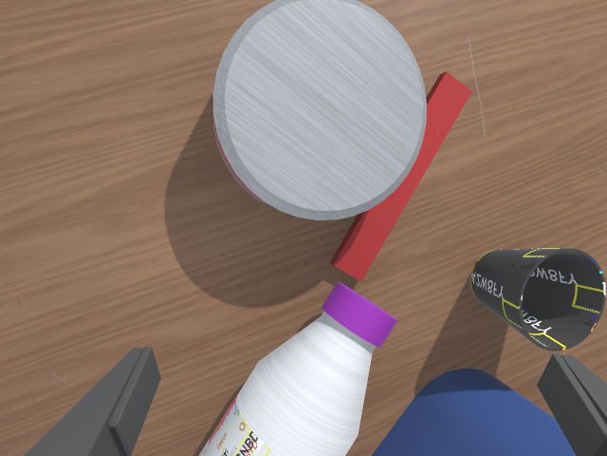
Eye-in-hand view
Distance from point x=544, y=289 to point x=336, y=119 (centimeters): 14.4 centimetres
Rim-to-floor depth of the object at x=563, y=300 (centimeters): 4.0 centimetres
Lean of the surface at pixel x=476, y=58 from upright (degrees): 90°
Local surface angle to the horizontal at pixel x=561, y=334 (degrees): 81°
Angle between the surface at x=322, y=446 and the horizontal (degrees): 7°
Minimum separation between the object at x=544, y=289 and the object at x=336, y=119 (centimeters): 6.7 centimetres
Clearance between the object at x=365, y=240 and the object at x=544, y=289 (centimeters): 5.3 centimetres
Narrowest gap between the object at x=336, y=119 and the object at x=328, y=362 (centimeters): 2.8 centimetres
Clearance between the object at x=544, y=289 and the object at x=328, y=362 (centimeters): 5.1 centimetres
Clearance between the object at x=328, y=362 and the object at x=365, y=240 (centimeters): 0.7 centimetres
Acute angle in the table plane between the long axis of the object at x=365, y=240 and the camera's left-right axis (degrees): 59°
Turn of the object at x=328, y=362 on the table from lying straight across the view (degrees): 56°
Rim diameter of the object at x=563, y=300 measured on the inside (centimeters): 4.3 centimetres
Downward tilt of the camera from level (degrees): 76°
